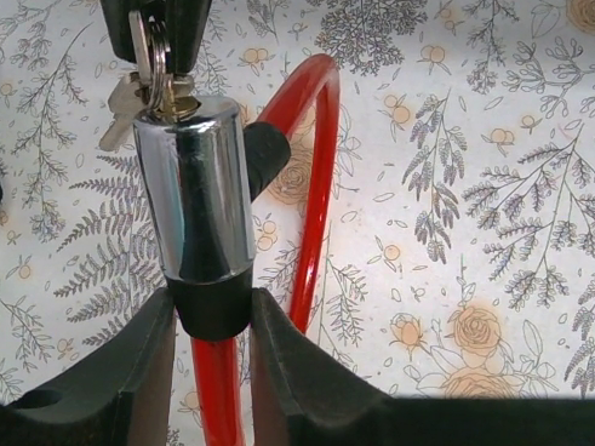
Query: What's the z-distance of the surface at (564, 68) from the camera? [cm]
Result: Estimated at 35.2 cm.
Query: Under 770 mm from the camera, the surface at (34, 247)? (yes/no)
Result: yes
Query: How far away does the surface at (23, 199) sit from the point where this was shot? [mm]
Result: About 332 mm from the camera.
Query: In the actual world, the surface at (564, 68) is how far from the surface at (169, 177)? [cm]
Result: About 32.1 cm, straight-line.
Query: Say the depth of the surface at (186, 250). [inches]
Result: 4.7 in or so.
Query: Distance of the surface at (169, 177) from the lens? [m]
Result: 0.110 m, roughly.
